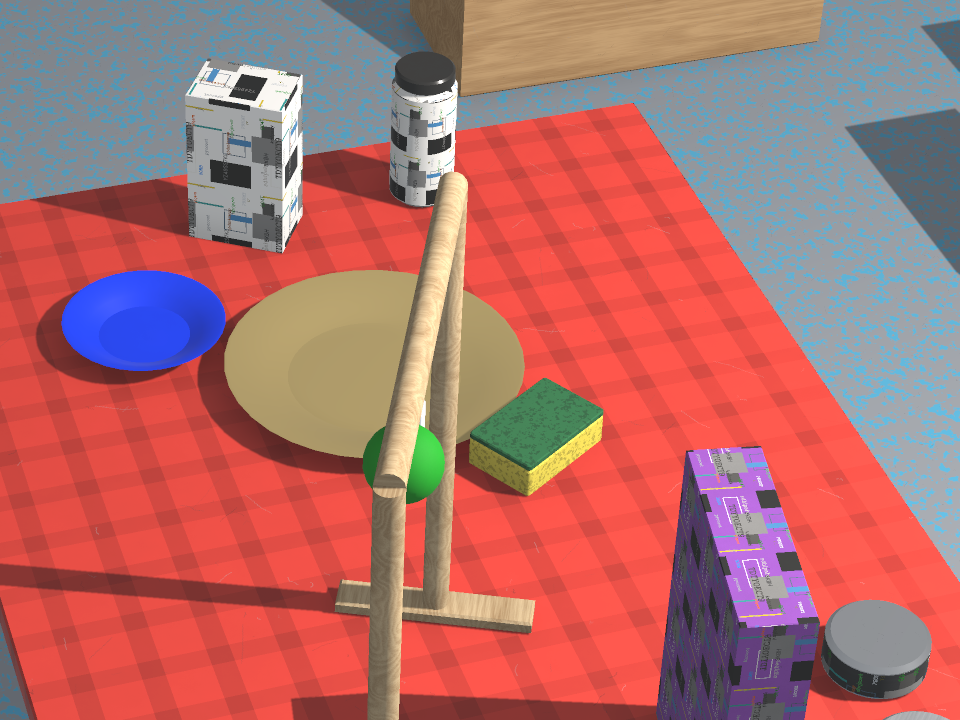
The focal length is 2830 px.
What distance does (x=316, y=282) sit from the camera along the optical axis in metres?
2.602

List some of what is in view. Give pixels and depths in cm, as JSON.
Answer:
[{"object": "can", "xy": [876, 649], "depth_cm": 223.6}, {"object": "sponge", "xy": [535, 436], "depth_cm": 242.1}]

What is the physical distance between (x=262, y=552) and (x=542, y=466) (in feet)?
0.824

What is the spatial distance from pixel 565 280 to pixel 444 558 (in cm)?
47.8

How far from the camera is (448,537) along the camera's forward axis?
223.9cm

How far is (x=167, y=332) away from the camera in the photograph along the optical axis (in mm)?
2562

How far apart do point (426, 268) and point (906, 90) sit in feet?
8.196

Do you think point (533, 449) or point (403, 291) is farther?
point (403, 291)

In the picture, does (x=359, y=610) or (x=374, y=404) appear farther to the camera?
(x=374, y=404)

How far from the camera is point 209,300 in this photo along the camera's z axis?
2.578 metres

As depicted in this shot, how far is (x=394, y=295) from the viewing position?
2602mm

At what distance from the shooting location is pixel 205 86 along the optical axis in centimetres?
259.4

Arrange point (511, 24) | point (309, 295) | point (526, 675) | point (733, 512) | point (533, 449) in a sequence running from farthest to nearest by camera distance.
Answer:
point (511, 24), point (309, 295), point (533, 449), point (526, 675), point (733, 512)

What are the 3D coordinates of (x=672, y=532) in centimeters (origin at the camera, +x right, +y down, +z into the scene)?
(16.2, 14.5, 238.6)

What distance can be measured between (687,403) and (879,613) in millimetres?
330

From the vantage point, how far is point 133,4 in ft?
14.485

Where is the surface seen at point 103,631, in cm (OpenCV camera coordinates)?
(-30.1, 21.7, 226.6)

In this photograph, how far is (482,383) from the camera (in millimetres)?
2514
